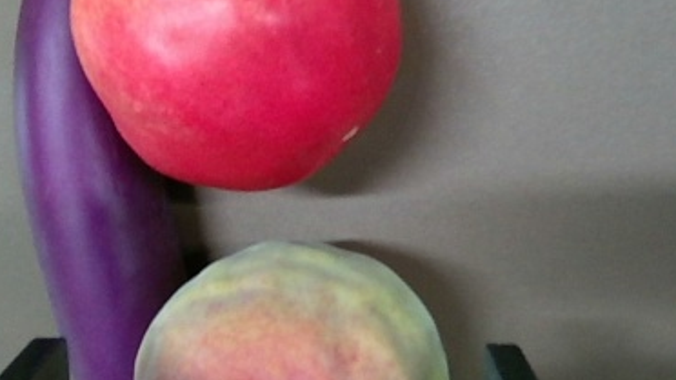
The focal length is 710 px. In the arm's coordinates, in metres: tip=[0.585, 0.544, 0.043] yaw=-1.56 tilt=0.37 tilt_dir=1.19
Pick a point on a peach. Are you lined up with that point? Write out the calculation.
Peach: at (288, 364)
Spot straight below the gripper: (281, 358)
Gap right in the picture ≈ 0.007 m
Gap up in the picture ≈ 0.004 m
Picture right, in the arm's axes = (cos(yaw), sin(yaw)) = (cos(-1.56), sin(-1.56)) = (0.011, -1.000)
Picture up, in the arm's axes = (-sin(yaw), cos(yaw)) = (1.000, 0.011)
Move = gap right × picture right + gap up × picture up = 0.007 × (0.011, -1.000) + 0.004 × (1.000, 0.011) = (0.004, -0.007) m
Goal = tip + move = (0.585, 0.544) + (0.004, -0.007) = (0.589, 0.537) m
Length of the move = √(0.004² + (-0.007)²) = 0.008 m
Lined up (within 0.02 m)? 0.008 < 0.02, so yes
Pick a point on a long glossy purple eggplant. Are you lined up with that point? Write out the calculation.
Long glossy purple eggplant: at (88, 210)
Spot straight below the gripper: (281, 358)
Gap right in the picture ≈ -0.053 m
Gap up in the picture ≈ 0.034 m
Picture right, in the arm's axes = (cos(yaw), sin(yaw)) = (cos(-1.56), sin(-1.56)) = (0.011, -1.000)
Picture up, in the arm's axes = (-sin(yaw), cos(yaw)) = (1.000, 0.011)
Move = gap right × picture right + gap up × picture up = -0.053 × (0.011, -1.000) + 0.034 × (1.000, 0.011) = (0.033, 0.053) m
Goal = tip + move = (0.585, 0.544) + (0.033, 0.053) = (0.618, 0.597) m
Length of the move = √(0.033² + 0.053²) = 0.062 m
Lined up (within 0.02 m)? 0.062 ≥ 0.02, so no
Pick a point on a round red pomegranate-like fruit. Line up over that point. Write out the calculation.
Round red pomegranate-like fruit: at (237, 22)
Spot straight below the gripper: (281, 358)
Gap right in the picture ≈ 0.002 m
Gap up in the picture ≈ 0.075 m
Picture right, in the arm's axes = (cos(yaw), sin(yaw)) = (cos(-1.56), sin(-1.56)) = (0.011, -1.000)
Picture up, in the arm's axes = (-sin(yaw), cos(yaw)) = (1.000, 0.011)
Move = gap right × picture right + gap up × picture up = 0.002 × (0.011, -1.000) + 0.075 × (1.000, 0.011) = (0.075, -0.001) m
Goal = tip + move = (0.585, 0.544) + (0.075, -0.001) = (0.660, 0.543) m
Length of the move = √(0.075² + (-0.001)²) = 0.075 m
Lined up before moving (within 0.02 m)? 0.075 ≥ 0.02, so no
